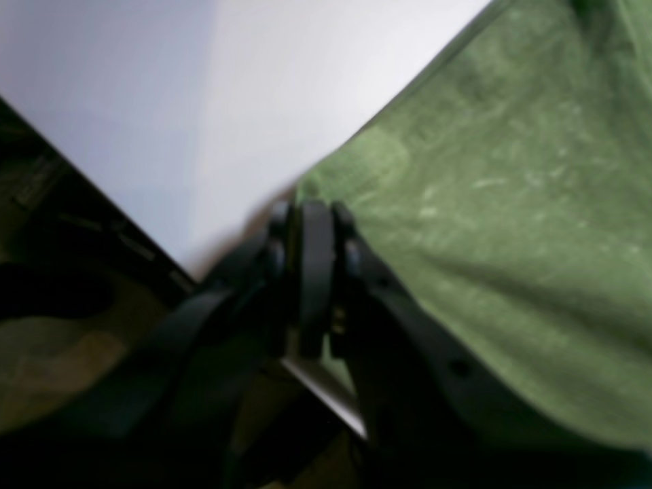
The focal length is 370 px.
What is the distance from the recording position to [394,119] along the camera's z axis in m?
0.145

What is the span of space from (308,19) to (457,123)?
6.9 cm

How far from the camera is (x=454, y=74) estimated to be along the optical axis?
5.69 inches

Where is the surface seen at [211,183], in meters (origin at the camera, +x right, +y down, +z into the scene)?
(-0.046, -0.025, 0.145)

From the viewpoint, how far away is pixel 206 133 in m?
0.143

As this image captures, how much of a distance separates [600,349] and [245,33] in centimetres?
18.6

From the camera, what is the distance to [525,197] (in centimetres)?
14.9

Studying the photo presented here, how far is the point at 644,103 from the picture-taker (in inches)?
5.77

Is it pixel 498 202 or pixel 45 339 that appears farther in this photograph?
pixel 45 339

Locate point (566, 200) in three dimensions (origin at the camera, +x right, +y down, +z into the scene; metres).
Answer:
(0.095, -0.017, 0.152)

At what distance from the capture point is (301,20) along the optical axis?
13.9cm

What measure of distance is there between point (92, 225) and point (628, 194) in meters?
0.815

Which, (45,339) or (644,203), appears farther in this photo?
(45,339)

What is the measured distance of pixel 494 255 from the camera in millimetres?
143

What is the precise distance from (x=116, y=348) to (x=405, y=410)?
33.31 inches

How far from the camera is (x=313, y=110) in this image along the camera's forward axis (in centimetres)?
14.4

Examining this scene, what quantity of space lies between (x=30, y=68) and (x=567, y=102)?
20.9cm

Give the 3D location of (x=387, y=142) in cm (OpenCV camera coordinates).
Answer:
(2.3, -3.9, 14.6)

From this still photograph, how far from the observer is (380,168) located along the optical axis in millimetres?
146

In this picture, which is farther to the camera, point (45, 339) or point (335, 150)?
point (45, 339)

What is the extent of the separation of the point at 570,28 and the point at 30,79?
0.688 feet
